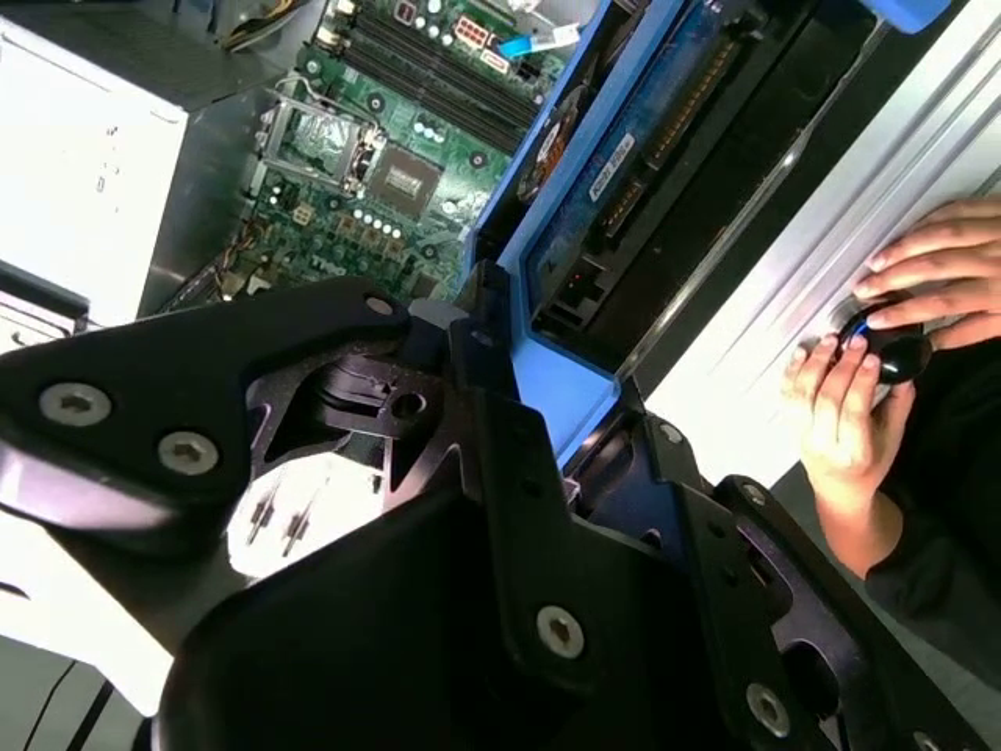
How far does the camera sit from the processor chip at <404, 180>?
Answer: 42.4 cm
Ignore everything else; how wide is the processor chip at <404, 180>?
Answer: 4.2 cm
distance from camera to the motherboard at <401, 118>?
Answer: 40.5 cm
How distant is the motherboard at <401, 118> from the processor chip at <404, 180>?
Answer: 4.0 cm
